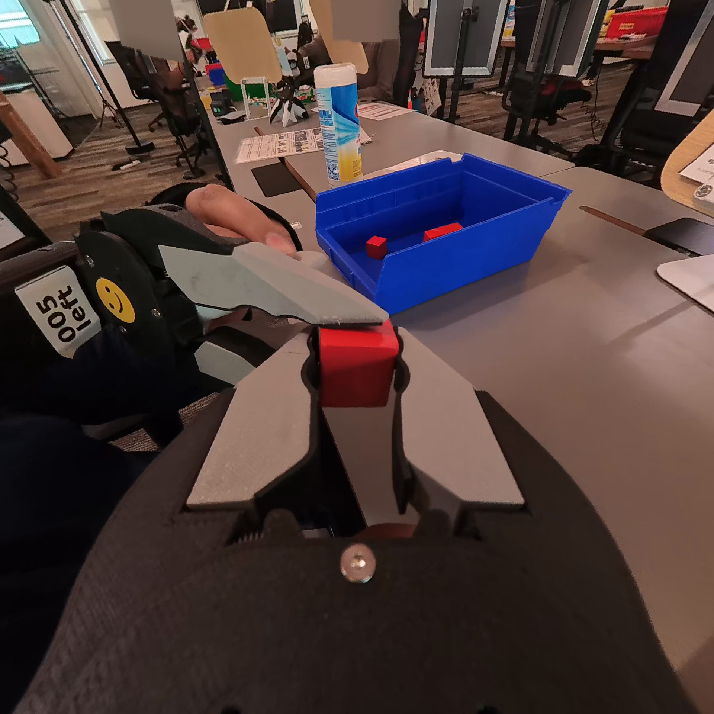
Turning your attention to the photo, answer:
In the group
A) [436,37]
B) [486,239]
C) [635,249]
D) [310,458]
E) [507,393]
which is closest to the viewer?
[310,458]

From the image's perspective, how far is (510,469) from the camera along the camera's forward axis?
7.0cm

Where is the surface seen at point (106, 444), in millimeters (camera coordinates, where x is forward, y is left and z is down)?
(296, 247, 87)

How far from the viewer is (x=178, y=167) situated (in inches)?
138.25

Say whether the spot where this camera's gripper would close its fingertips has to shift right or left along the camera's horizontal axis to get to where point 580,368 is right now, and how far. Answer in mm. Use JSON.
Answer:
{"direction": "right", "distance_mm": 246}

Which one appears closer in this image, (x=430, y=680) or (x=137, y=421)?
(x=430, y=680)

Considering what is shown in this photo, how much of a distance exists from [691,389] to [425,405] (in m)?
0.384

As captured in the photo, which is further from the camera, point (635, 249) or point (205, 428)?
point (635, 249)

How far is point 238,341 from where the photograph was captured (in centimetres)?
15.5

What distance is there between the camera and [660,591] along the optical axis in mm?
206

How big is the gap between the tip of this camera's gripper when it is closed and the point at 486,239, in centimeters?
30.9

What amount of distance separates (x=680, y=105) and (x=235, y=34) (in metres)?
1.582

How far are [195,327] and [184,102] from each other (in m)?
4.152

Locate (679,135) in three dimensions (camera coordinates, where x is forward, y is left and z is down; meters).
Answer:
(1.510, -1.624, -1.118)

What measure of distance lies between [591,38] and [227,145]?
43.84 inches

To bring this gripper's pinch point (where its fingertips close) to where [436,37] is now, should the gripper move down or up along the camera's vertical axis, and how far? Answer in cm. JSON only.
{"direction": "up", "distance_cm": 109.0}

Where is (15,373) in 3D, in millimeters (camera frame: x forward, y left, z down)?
(130, 149, 7)

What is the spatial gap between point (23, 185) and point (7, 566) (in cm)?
553.6

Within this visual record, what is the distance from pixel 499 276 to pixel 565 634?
474mm

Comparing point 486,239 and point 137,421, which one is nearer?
point 486,239

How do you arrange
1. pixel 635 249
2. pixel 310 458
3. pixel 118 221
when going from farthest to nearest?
pixel 635 249
pixel 118 221
pixel 310 458

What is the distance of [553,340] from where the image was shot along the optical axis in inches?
14.22

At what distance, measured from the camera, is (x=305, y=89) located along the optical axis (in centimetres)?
152.8

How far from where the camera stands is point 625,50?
5.782ft

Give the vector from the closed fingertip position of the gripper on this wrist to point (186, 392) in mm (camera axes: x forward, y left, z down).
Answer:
(248, 227, 62)

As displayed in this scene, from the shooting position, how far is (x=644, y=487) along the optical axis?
248 mm

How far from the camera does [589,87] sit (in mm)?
3619
